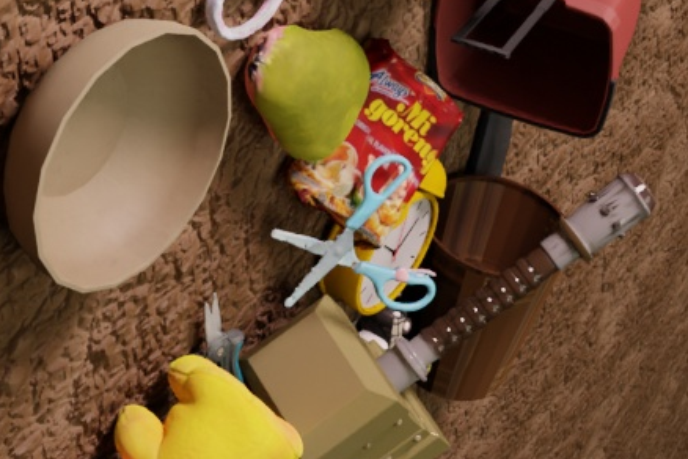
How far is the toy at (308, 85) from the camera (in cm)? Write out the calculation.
Opposite edges: (309, 29), (309, 162)
Actual size across the line of sight ~ 8.6 cm
Apparent size = 162 - 29 = 133 px
Focal length ~ 1440 px
Depth = focal length * actual size / apparent size = 1440 * 8.6 / 133 = 93.1 cm
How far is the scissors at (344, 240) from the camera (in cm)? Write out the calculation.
Opposite edges: (286, 297), (434, 296)
Actual size across the line of sight ~ 10.3 cm
Apparent size = sqrt((434 - 286)**2 + (297 - 296)**2) = 148 px
Depth = focal length * actual size / apparent size = 1440 * 10.3 / 148 = 100.2 cm
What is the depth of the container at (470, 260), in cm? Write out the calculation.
Opposite edges: (502, 176), (467, 400)
Actual size across the line of sight ~ 19.9 cm
Apparent size = sqrt((502 - 467)**2 + (400 - 176)**2) = 227 px
Depth = focal length * actual size / apparent size = 1440 * 19.9 / 227 = 126.2 cm
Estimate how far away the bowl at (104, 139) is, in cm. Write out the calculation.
Opposite edges: (112, 23), (112, 288)
Actual size across the line of sight ~ 14.2 cm
Apparent size = 288 - 23 = 265 px
Depth = focal length * actual size / apparent size = 1440 * 14.2 / 265 = 77.2 cm
